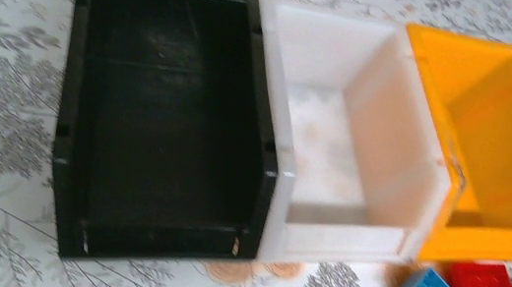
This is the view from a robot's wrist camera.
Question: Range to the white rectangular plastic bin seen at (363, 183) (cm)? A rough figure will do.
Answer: About 32 cm.

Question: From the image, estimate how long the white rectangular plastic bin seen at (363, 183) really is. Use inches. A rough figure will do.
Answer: About 7 in.

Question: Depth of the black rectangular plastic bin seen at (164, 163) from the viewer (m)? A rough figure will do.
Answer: About 0.29 m.

